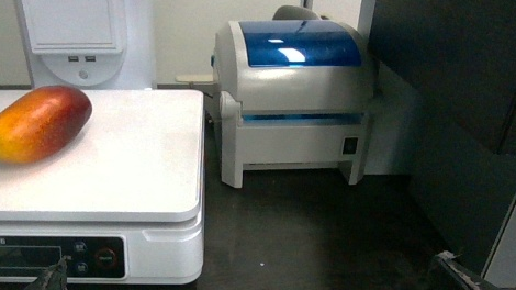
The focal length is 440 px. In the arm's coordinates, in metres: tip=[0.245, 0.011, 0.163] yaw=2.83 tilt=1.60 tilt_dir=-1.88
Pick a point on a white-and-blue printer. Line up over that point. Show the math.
White-and-blue printer: pixel (298, 96)
Going straight down, the gripper lands: below the image
Error right in the image: about 0.092 m
Error up in the image: about 0.390 m
Image right, in the arm's axes = (cos(yaw), sin(yaw)) = (cos(2.83), sin(2.83)) = (-0.952, 0.307)
Image up, in the arm's axes = (-sin(yaw), cos(yaw)) = (-0.307, -0.952)
Move = error right * image right + error up * image up = 0.092 * (-0.952, 0.307) + 0.390 * (-0.307, -0.952) = (-0.207, -0.343) m
Goal = tip + move = (0.245, 0.011) + (-0.207, -0.343) = (0.038, -0.332) m
Length of the move = sqrt((-0.207)^2 + (-0.343)^2) = 0.401 m
Lined up already (within 0.02 m)? 0.401 >= 0.02, so no
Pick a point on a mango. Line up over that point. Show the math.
Mango: pixel (36, 123)
Going straight down, the gripper lands: below the image
Error right in the image: about -0.158 m
Error up in the image: about 0.286 m
Image right, in the arm's axes = (cos(yaw), sin(yaw)) = (cos(2.83), sin(2.83)) = (-0.952, 0.307)
Image up, in the arm's axes = (-sin(yaw), cos(yaw)) = (-0.307, -0.952)
Move = error right * image right + error up * image up = -0.158 * (-0.952, 0.307) + 0.286 * (-0.307, -0.952) = (0.063, -0.321) m
Goal = tip + move = (0.245, 0.011) + (0.063, -0.321) = (0.308, -0.310) m
Length of the move = sqrt(0.063^2 + (-0.321)^2) = 0.327 m
Lined up already (within 0.02 m)? 0.327 >= 0.02, so no
